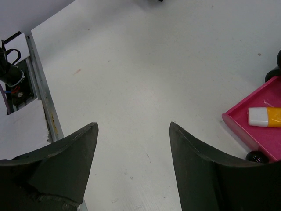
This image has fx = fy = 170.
In gripper-forward terms, how far away is the open drawer @ [265, 99] from the tips? (in meters) Answer in JSON.
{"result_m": 0.131}
Distance from the jaw tips to the orange plastic tube @ [270, 117] along the approach axis? (in meters) Answer in JSON.
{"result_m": 0.086}
What direction, left or right, puts the gripper in line with the orange plastic tube @ [270, 117]? Answer in JSON.
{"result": "right"}
Compute the lateral displacement of the open drawer @ [265, 99] from the center of the fingertips. (in meters) Answer in JSON. Use signs: + is right.
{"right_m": 0.236}
